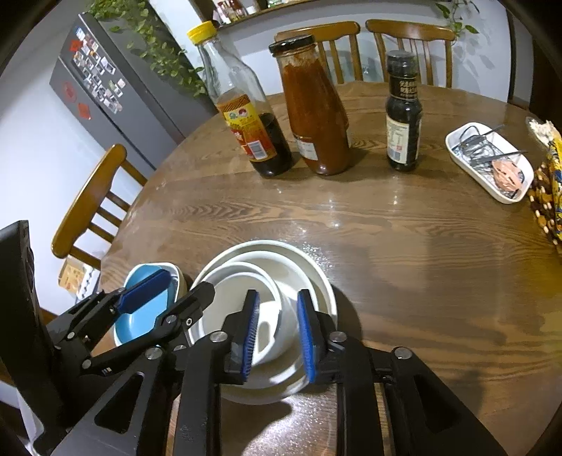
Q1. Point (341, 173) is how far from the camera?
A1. It's roughly 282 mm from the lens.

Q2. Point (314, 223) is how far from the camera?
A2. It's roughly 258 mm from the lens.

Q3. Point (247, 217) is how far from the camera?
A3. It's roughly 302 mm from the lens.

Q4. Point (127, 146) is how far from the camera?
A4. It's roughly 1153 mm from the lens.

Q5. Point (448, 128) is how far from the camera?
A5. It's roughly 254 mm from the lens.

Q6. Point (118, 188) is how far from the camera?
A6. It's roughly 1473 mm from the lens.

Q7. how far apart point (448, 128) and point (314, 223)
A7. roughly 310 mm

